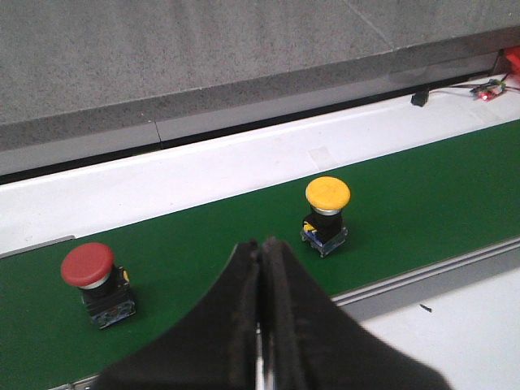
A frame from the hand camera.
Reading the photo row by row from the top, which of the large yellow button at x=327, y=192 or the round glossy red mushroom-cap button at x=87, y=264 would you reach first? the large yellow button
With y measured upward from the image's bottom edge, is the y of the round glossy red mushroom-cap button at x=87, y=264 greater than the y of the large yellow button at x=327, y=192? no
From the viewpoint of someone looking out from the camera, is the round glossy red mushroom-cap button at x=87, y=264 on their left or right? left
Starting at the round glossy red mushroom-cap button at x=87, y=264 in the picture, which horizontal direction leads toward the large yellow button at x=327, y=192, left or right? right
